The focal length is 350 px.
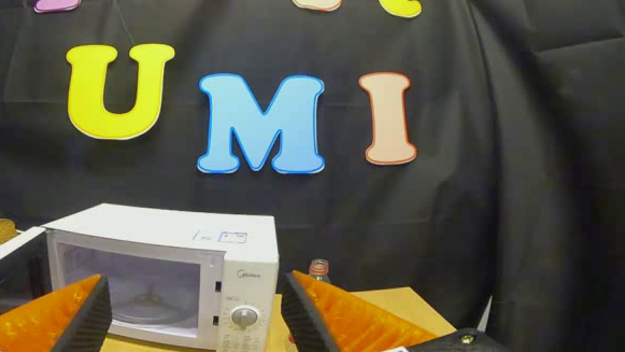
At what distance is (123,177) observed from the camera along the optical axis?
0.852m

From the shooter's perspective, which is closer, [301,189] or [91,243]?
[91,243]

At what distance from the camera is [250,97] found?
3.044 feet

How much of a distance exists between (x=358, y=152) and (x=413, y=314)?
1.738 ft

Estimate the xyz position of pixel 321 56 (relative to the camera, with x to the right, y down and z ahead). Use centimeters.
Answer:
(4.2, -39.5, 97.4)

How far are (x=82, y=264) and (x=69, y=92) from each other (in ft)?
1.920

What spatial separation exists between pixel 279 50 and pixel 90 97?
580 mm

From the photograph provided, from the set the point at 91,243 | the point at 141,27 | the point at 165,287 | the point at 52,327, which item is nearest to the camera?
the point at 52,327

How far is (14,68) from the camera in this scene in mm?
708

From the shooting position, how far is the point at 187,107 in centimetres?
89.0

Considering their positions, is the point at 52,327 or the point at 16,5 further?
the point at 16,5

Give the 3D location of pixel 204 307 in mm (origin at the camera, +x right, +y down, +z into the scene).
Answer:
(-160, 252, 518)

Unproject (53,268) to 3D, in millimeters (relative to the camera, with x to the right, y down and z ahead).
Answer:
(-447, 213, 476)

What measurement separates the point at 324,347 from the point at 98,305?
0.092m

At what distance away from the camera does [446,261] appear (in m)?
1.023

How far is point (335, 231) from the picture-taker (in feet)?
3.245

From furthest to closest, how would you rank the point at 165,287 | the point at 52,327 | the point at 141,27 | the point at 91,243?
the point at 141,27, the point at 165,287, the point at 91,243, the point at 52,327

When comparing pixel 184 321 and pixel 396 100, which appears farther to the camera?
pixel 396 100

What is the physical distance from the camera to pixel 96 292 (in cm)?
11.7

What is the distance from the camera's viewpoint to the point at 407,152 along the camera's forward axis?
1023 mm

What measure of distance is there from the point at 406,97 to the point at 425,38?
0.258 meters

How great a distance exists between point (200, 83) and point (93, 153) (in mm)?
391

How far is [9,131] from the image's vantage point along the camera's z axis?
71.9 centimetres
